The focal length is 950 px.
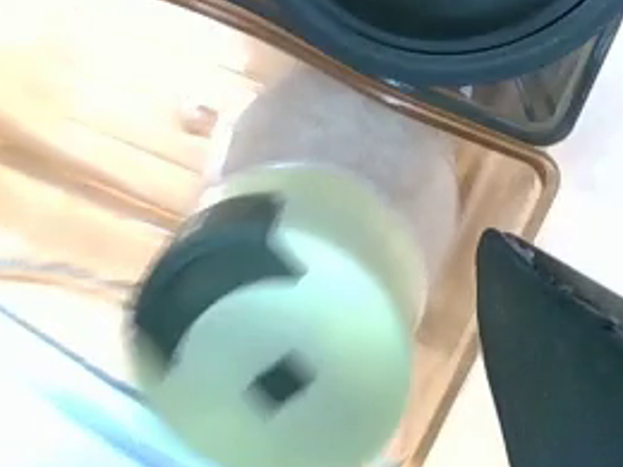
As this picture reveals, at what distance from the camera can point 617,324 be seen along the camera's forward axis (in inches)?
4.20

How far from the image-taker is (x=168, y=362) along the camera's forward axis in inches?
6.33

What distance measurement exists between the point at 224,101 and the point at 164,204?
0.116 feet

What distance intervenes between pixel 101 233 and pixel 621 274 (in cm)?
14.4

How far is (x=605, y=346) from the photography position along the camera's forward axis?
10.2cm

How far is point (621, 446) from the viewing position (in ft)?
0.324

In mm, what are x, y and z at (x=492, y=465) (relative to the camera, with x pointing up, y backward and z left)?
(-65, -280, -50)

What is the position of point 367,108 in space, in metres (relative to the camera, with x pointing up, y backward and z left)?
(0.026, -0.200, -0.012)

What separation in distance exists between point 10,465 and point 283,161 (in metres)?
0.173

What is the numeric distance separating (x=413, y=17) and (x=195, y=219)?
5.6 cm

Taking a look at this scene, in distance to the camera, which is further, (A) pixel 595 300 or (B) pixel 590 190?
(B) pixel 590 190

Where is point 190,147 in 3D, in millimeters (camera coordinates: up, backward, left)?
(24, -262, 34)

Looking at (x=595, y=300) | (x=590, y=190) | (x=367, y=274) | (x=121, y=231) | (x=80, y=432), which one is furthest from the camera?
(x=80, y=432)

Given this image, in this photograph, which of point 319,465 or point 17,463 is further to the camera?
point 17,463

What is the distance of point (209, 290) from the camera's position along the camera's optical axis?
15.6 centimetres

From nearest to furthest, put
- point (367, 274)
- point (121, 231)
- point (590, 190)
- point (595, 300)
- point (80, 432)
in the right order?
point (595, 300) → point (367, 274) → point (590, 190) → point (121, 231) → point (80, 432)

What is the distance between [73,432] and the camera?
296 mm

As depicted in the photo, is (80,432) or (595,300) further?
(80,432)

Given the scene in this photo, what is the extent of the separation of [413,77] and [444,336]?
14.2cm

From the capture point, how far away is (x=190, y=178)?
0.868 ft

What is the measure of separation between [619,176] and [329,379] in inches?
4.93

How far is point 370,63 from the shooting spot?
5.38 inches

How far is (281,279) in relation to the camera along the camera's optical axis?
0.503 feet
